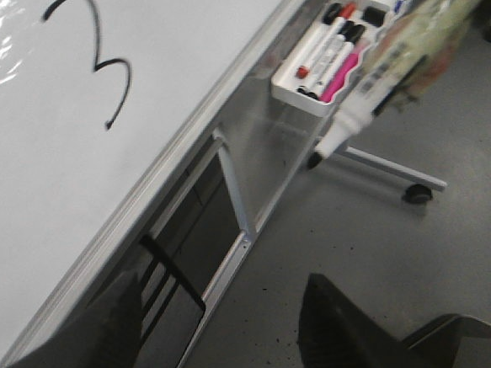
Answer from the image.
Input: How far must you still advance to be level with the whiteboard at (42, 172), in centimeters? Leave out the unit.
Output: 16.2
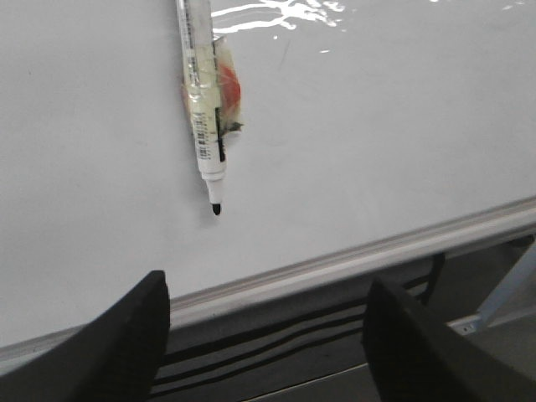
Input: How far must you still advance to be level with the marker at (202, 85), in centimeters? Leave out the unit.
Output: 11.4
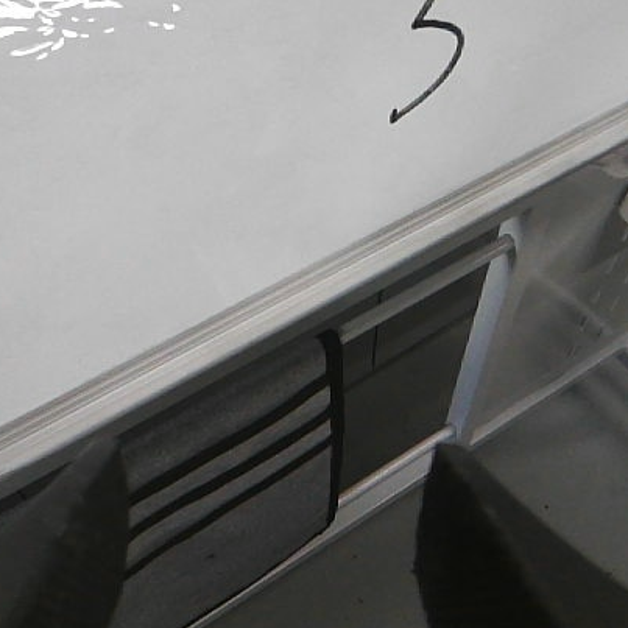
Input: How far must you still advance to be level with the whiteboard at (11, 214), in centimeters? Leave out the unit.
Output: 17.0
